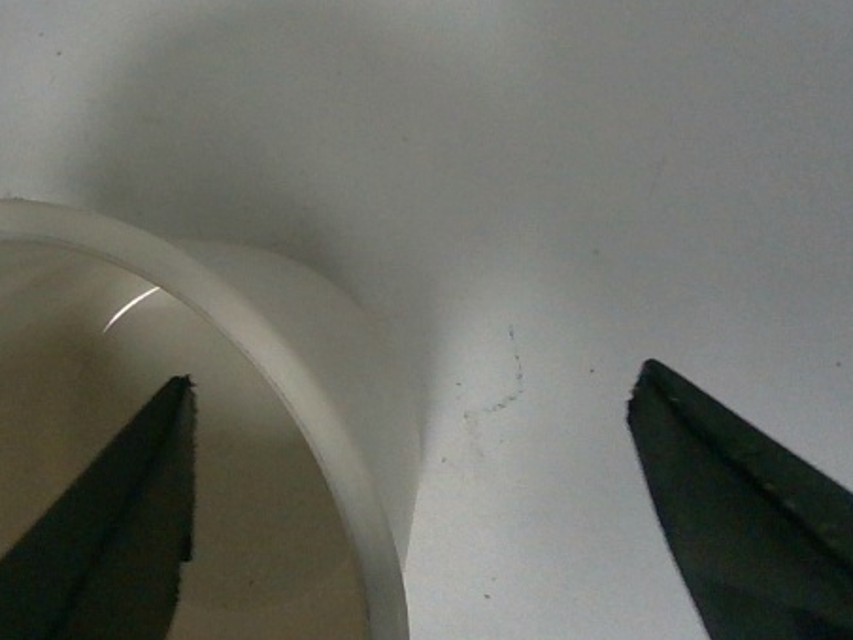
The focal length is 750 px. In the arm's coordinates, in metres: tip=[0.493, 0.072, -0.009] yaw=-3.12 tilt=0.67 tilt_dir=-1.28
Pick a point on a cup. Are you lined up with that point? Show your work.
Cup: pixel (282, 340)
Spot straight below the gripper: (377, 383)
Gap right in the image ≈ -0.008 m
Gap up in the image ≈ 0.006 m
Image right, in the arm's axes = (cos(yaw), sin(yaw)) = (cos(-3.12), sin(-3.12)) = (-1.000, -0.022)
Image up, in the arm's axes = (-sin(yaw), cos(yaw)) = (0.022, -1.000)
Move = gap right × image right + gap up × image up = -0.008 × (-1.000, -0.022) + 0.006 × (0.022, -1.000) = (0.008, -0.006) m
New position = tip + move = (0.493, 0.072) + (0.008, -0.006) = (0.501, 0.066) m
Length of the move = √(0.008² + (-0.006)²) = 0.010 m
Lined up (within 0.02 m)? 0.010 < 0.02, so yes
